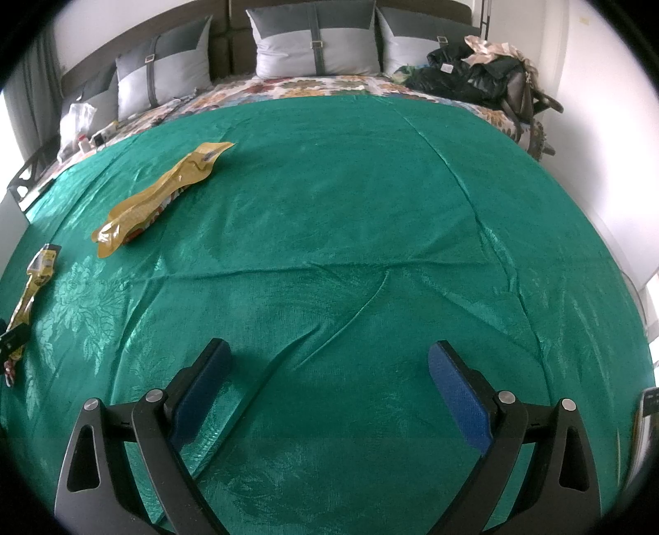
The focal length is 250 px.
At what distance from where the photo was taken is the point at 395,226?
16.1cm

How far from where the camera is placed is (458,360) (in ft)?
0.281

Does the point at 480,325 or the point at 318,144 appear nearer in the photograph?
the point at 480,325

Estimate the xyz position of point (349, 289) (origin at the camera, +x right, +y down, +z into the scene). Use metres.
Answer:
(0.012, 0.010, 0.132)

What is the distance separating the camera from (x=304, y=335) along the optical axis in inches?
4.63

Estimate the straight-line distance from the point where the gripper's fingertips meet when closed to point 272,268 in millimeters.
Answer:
51

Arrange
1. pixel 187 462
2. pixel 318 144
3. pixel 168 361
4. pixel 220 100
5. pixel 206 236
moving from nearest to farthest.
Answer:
pixel 187 462, pixel 168 361, pixel 206 236, pixel 318 144, pixel 220 100

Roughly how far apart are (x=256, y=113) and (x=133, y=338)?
352 mm

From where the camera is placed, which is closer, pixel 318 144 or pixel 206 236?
pixel 206 236

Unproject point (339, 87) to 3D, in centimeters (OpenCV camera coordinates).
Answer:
(4.4, -61.6, 68.8)

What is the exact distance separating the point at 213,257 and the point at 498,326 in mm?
174

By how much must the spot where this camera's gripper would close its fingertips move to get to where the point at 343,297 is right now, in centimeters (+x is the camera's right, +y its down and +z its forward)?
(0.8, -2.3, 0.0)

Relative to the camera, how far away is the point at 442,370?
0.091m

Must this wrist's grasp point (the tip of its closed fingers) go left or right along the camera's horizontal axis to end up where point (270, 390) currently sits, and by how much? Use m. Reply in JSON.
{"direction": "left", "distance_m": 0.026}

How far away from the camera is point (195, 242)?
0.157 metres

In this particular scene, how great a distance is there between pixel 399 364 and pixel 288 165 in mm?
186

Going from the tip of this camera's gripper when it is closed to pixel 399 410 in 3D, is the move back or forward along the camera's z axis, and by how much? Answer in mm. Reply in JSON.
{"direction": "back", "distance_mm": 35}

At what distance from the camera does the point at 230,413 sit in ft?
0.308

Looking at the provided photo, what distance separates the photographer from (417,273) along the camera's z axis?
0.137 metres

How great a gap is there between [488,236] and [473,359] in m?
0.097

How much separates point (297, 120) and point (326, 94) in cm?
46.7

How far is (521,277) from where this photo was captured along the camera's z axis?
133 mm

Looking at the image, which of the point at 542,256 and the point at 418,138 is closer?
the point at 542,256

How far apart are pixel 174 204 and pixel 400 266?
0.188 m

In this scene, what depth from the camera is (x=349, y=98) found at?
361 mm

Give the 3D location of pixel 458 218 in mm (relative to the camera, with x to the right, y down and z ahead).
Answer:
(98, -39, 166)

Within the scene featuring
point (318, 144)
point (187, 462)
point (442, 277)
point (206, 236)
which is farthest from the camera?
point (318, 144)
